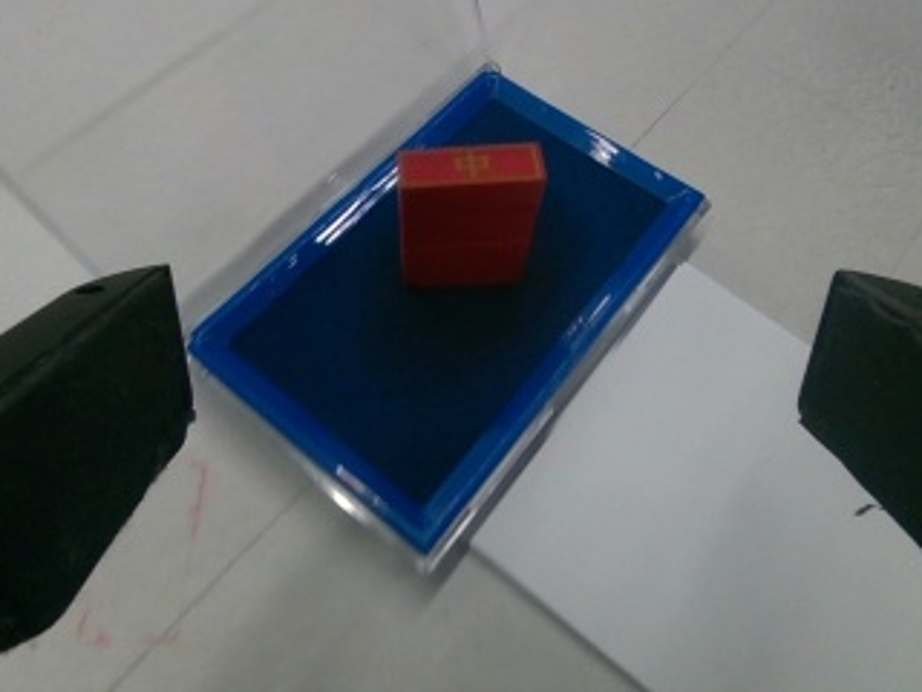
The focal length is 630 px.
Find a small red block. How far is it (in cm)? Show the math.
Location: (471, 214)
Opposite edges: (402, 219), (537, 212)
Apparent size = √((537 - 402)² + (219 - 212)²) = 135 px
Physical size ≈ 3.1 cm
Distance = focal length · physical size / apparent size = 630 · 3.1 / 135 = 14.5 cm
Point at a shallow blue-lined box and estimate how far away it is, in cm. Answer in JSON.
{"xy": [419, 376], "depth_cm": 16.1}
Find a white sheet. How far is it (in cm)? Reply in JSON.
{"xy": [733, 477], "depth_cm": 16.5}
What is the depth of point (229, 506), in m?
0.160
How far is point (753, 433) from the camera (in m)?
0.171
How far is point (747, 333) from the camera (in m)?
0.184
